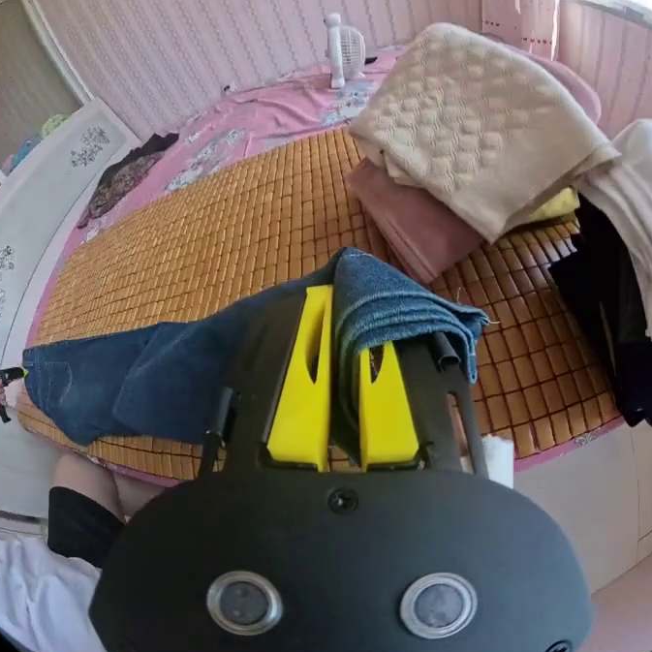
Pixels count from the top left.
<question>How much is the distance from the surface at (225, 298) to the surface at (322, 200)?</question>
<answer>24.5 centimetres.</answer>
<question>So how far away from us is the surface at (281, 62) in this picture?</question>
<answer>100.4 centimetres.</answer>
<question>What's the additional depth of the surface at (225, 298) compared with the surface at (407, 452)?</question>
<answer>36.5 centimetres.</answer>
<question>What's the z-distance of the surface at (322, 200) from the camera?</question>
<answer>45.9 centimetres.</answer>
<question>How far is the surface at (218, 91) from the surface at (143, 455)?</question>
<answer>175.0 centimetres.</answer>
